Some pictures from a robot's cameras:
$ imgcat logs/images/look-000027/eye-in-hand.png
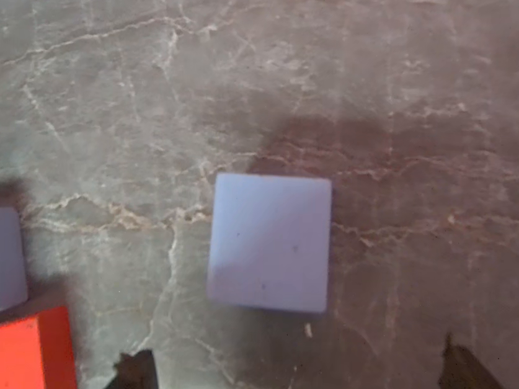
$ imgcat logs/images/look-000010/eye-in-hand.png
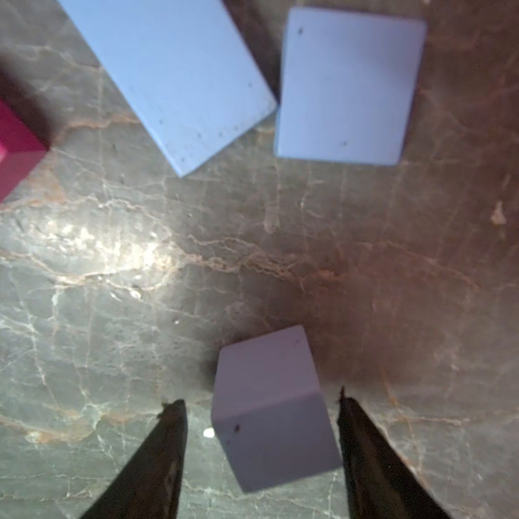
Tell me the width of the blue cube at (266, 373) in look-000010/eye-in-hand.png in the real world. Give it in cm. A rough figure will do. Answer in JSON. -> {"result_cm": 3}
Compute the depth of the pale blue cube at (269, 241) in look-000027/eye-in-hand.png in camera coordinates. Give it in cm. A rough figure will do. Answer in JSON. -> {"result_cm": 10}
